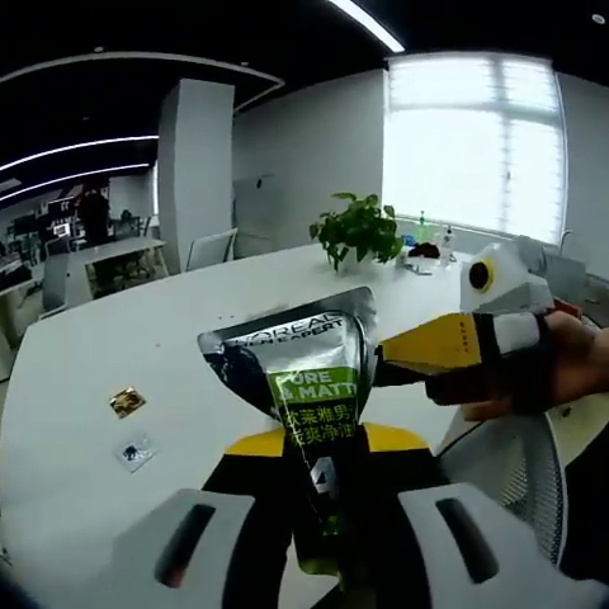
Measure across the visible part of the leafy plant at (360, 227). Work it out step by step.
Actual span ≈ 37.1 cm
Opposite edges: (310, 235), (395, 222)
Apparent span = sqrt((395 - 310)^2 + (235 - 222)^2) = 86 px
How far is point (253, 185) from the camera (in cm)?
344.0
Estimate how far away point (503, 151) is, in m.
1.643
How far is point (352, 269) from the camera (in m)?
1.157
